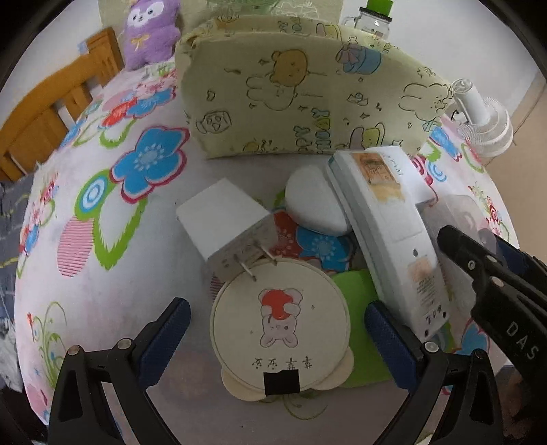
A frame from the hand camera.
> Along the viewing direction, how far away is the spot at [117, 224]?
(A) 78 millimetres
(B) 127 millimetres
(B)
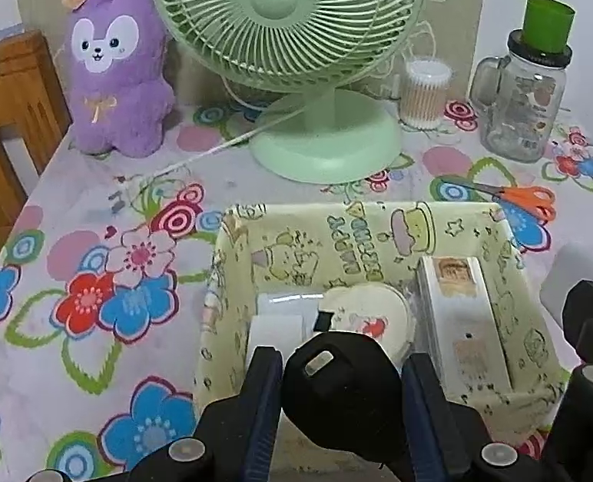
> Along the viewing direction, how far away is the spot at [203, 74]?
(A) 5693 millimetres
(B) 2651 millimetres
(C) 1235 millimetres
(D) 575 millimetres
(D)
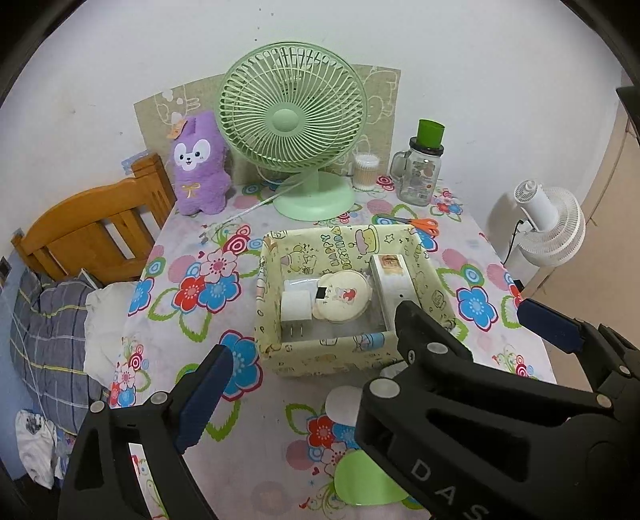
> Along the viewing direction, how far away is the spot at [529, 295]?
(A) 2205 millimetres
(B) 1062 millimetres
(B)
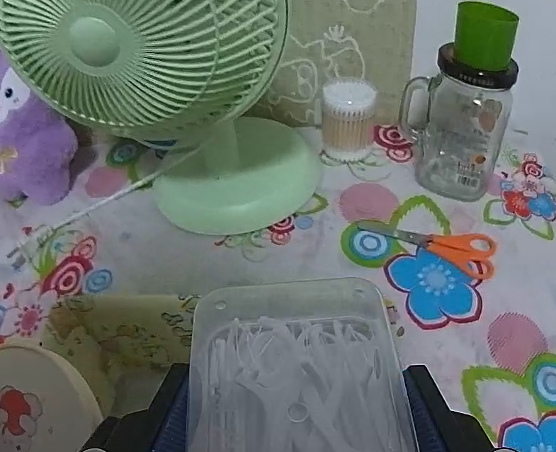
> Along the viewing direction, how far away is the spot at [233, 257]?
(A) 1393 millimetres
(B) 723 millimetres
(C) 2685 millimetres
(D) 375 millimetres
(D)
